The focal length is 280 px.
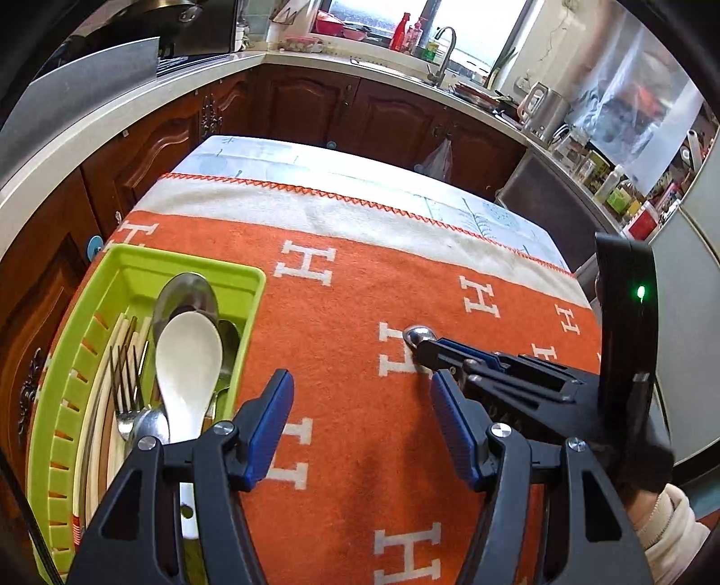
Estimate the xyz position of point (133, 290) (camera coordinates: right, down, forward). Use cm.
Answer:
(-16.3, -1.1, 15.2)

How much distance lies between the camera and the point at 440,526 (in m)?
0.13

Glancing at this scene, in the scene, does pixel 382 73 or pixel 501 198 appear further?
pixel 501 198

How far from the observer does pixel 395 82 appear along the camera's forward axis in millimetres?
726

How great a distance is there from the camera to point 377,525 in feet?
0.41

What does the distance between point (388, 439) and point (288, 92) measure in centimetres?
105.0

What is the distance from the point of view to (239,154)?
0.31 metres

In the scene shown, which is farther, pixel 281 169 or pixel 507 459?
pixel 281 169

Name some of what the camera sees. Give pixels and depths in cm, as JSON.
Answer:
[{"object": "orange cloth", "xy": [360, 293], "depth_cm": 22.4}, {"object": "white spoon", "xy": [189, 360], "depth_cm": 13.0}, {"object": "green tray", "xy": [224, 269], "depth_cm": 14.8}]

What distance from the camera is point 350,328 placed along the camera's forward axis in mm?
203

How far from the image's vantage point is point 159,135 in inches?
12.40

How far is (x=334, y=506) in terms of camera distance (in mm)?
129

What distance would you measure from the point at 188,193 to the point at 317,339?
21.5cm

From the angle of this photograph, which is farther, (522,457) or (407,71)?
(407,71)

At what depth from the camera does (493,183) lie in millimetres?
1054

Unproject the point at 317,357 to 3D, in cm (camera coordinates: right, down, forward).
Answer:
(-2.8, 3.4, 18.2)

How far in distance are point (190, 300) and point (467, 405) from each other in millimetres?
146

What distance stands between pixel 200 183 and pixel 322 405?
26.7 cm
